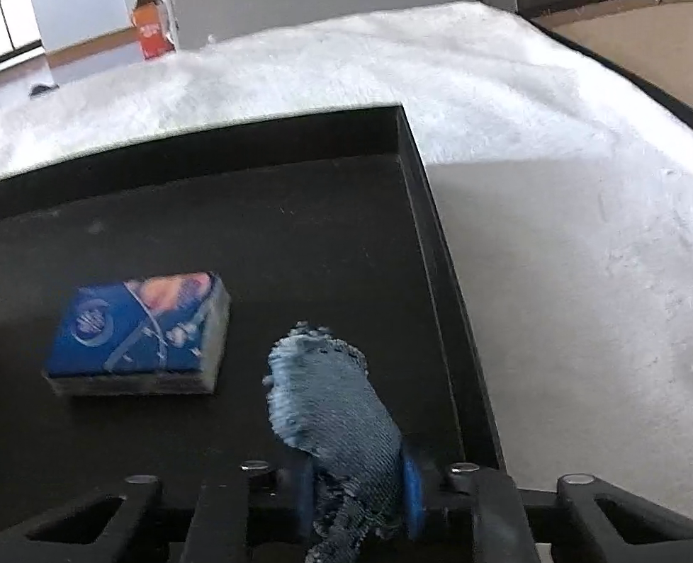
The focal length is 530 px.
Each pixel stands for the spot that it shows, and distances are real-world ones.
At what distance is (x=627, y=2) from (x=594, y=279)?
0.511 m

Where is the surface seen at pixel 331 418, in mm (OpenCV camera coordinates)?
(-3, 30, 112)

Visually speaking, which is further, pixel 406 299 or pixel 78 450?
pixel 406 299

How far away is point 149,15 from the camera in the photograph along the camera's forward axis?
1632 mm

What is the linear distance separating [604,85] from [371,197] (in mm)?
216

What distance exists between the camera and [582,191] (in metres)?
0.255

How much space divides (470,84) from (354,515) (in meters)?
0.334

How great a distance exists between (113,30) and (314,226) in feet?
7.906

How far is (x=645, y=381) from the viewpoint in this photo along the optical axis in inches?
6.38

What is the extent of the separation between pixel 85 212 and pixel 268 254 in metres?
0.131

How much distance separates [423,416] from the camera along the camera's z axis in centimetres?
16.7

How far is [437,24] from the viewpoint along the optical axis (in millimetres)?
480

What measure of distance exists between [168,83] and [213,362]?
36.3 cm

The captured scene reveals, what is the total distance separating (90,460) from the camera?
6.43 inches

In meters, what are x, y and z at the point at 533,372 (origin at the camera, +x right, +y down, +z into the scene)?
(0.065, 0.031, 0.174)

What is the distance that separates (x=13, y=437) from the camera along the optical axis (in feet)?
0.565

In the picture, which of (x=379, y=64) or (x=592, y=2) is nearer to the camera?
(x=379, y=64)

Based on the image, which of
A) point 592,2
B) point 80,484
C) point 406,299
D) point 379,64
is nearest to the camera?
point 80,484

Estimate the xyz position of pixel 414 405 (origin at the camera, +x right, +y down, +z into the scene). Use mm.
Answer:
(23, 41, 171)

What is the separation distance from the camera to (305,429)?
11.0cm

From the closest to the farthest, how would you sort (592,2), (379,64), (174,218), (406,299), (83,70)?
(406,299), (174,218), (379,64), (592,2), (83,70)

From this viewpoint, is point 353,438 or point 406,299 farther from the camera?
point 406,299

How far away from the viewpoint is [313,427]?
4.35 inches
